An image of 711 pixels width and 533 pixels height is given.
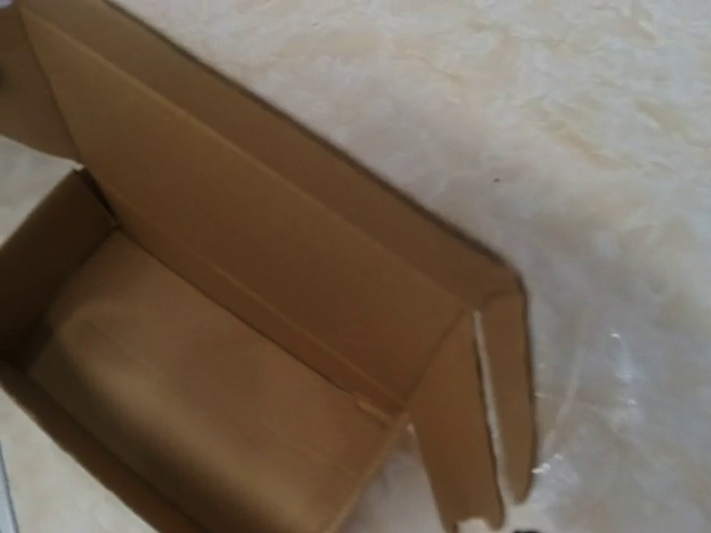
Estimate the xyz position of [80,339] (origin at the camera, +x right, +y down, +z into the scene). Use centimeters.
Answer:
(-13.2, 3.5, 26.1)

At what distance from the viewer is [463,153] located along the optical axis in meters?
0.319

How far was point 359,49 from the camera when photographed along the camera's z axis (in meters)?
0.398

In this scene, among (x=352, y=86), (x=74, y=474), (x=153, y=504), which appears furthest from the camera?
(x=352, y=86)

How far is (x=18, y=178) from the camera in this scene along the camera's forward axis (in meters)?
0.430

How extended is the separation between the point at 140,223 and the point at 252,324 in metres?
0.069

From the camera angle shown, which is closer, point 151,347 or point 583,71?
point 151,347

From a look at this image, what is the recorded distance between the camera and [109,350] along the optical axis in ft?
0.849

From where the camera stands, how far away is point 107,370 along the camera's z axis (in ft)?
0.836

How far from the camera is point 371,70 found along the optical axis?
381 mm

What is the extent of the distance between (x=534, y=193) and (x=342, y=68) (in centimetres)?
17.6

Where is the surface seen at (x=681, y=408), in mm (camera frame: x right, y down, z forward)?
(140, 59, 215)

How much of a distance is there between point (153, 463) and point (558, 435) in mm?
176

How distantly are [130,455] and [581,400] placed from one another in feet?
0.657

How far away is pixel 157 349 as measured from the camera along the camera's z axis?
259 millimetres

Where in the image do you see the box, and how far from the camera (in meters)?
[200, 378], 0.252 meters

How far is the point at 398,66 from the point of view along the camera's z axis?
37.7 cm

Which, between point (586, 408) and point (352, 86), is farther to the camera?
point (352, 86)
